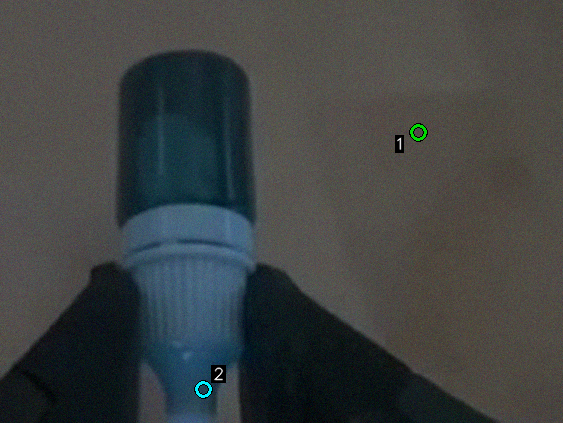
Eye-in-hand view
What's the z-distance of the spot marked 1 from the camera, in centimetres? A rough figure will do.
18 centimetres.
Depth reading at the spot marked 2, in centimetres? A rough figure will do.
9 centimetres.
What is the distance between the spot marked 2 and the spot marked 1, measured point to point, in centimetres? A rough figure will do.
10 centimetres.
